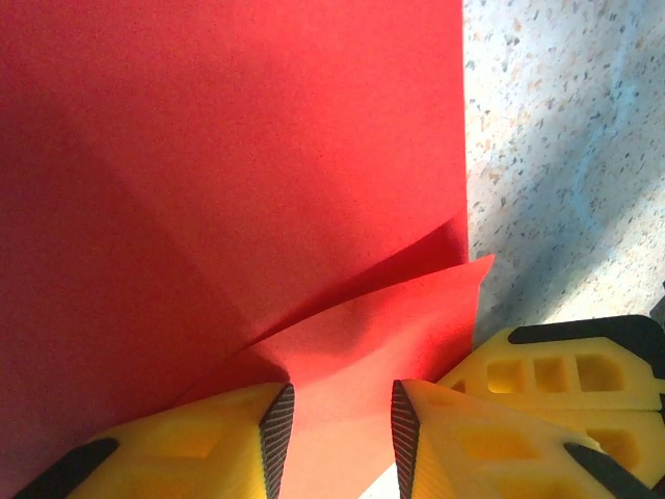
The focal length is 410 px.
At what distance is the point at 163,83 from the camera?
0.052 m

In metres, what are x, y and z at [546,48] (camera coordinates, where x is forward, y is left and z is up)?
(0.092, -0.049, 0.046)

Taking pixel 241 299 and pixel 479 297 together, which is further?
pixel 479 297

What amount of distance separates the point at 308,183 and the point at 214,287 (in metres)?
0.024

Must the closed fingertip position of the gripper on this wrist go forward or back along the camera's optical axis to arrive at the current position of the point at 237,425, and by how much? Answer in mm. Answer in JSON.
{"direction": "back", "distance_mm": 26}

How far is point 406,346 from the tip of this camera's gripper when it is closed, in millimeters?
27

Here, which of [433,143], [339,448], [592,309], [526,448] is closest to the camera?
[526,448]

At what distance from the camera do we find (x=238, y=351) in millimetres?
79

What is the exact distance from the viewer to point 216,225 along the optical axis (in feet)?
0.212

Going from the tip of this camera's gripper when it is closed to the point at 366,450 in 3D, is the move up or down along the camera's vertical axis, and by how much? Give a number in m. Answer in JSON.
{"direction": "down", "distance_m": 0.029}

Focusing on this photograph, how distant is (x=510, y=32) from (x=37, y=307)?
0.323ft

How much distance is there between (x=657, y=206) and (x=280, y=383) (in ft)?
0.649

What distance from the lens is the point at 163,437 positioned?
6.5 centimetres

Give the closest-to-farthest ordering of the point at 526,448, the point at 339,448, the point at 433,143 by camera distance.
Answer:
the point at 526,448, the point at 433,143, the point at 339,448

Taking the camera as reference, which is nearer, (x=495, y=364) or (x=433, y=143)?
(x=433, y=143)

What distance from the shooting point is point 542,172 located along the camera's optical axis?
4.54 inches

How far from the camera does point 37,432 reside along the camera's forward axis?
0.205ft

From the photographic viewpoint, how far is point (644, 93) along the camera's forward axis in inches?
5.14

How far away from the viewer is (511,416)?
0.229ft

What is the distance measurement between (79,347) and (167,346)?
0.044 feet

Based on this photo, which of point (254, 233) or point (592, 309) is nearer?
point (254, 233)

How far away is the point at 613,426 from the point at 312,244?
88 millimetres

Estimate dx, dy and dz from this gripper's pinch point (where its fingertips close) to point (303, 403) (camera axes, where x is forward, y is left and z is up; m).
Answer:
(0.005, 0.008, -0.003)

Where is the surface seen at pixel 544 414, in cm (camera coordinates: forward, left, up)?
(10.7, -5.7, -4.4)

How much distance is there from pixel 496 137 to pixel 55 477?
104mm

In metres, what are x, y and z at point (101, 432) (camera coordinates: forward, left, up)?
(0.065, 0.038, -0.030)

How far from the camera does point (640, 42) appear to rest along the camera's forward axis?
0.378ft
